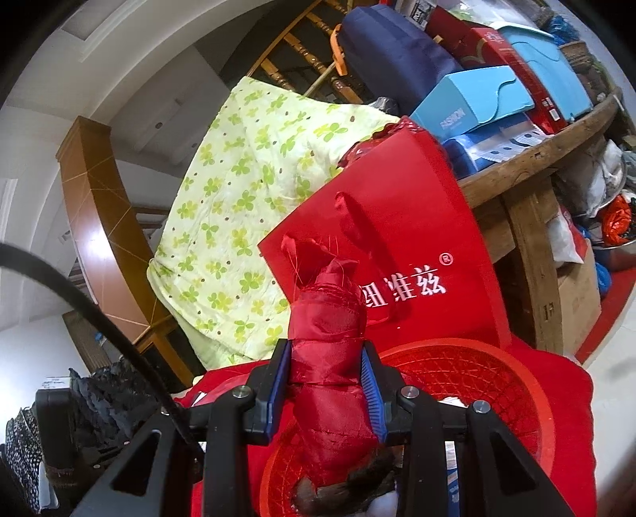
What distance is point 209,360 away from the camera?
1227mm

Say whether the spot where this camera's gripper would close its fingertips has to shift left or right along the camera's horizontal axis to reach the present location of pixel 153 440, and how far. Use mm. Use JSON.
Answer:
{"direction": "left", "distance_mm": 54}

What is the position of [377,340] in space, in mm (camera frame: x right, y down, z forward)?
(85, 91, 350)

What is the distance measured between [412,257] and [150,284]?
1456 mm

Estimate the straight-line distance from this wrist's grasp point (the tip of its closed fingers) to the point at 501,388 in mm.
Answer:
162

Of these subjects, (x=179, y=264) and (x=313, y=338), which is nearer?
(x=313, y=338)

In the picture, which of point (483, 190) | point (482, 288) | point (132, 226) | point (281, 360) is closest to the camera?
point (281, 360)

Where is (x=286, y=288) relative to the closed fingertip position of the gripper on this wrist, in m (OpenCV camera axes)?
(-0.066, -0.019, 0.324)

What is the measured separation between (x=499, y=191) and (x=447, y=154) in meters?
0.142

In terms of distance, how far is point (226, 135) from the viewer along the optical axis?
1091 millimetres

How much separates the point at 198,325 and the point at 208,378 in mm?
348

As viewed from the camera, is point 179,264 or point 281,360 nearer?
point 281,360

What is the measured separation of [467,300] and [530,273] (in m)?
0.267

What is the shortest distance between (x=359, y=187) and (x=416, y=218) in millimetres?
70

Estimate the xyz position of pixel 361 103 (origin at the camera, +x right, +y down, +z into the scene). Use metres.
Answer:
(0.224, -0.960, 1.069)

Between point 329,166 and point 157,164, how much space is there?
3.078 metres

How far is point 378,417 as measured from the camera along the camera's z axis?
7.2 cm

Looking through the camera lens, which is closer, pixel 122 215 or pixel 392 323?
pixel 392 323

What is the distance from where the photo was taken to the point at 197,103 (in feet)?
6.794

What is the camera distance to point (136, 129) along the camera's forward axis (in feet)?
5.630

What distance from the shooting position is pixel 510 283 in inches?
15.85

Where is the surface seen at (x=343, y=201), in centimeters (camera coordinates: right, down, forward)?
(2.5, -8.6, 25.9)

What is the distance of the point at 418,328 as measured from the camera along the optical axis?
295 millimetres

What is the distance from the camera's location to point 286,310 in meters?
1.066

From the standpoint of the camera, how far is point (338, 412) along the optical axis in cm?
8.8

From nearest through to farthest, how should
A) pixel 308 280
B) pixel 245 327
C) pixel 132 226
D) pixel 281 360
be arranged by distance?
pixel 281 360 → pixel 308 280 → pixel 245 327 → pixel 132 226

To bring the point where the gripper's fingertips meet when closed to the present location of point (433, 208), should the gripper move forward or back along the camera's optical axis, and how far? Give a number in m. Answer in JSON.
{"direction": "forward", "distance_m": 0.081}
